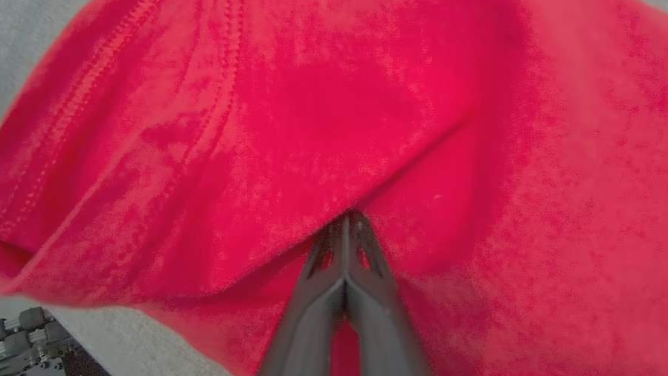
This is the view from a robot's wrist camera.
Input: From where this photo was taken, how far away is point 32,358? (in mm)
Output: approximately 355 mm
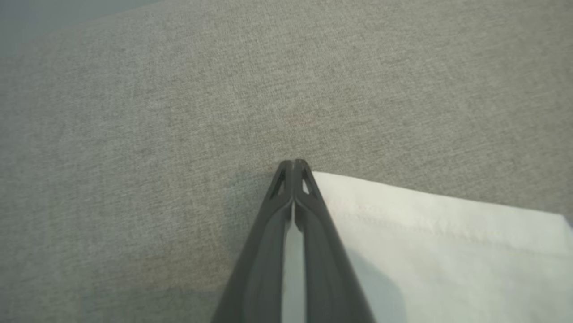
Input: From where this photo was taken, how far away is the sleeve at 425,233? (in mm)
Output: approximately 94 mm
